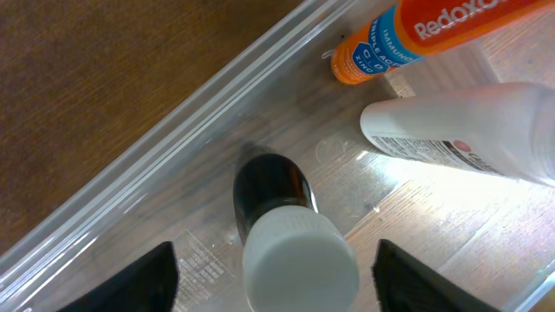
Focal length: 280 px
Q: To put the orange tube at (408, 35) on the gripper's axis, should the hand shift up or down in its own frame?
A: up
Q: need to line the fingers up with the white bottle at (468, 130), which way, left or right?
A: right
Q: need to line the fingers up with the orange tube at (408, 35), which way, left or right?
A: right
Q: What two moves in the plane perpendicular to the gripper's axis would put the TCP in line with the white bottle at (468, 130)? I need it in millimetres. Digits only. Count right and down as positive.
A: (73, -35)
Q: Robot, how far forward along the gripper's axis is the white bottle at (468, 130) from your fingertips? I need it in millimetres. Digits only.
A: 29
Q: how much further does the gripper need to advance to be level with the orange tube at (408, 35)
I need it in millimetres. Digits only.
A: 51
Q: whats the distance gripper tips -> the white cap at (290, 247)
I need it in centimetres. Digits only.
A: 2.4
